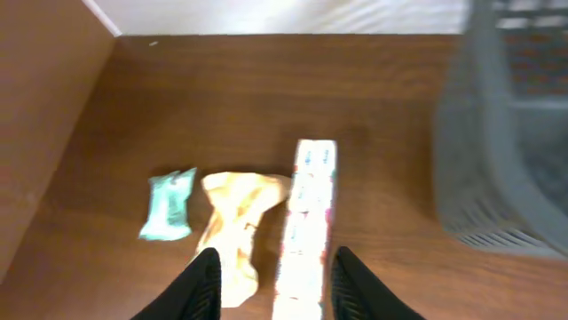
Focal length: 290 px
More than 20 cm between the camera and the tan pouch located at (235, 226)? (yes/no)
yes

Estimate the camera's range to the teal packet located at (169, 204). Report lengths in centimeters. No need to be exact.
46 cm

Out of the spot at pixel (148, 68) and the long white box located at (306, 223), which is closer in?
the long white box located at (306, 223)

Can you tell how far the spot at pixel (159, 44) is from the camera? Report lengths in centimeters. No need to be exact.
67 cm

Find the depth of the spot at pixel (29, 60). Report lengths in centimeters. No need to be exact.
52 cm

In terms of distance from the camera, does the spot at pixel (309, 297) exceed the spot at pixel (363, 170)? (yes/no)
no

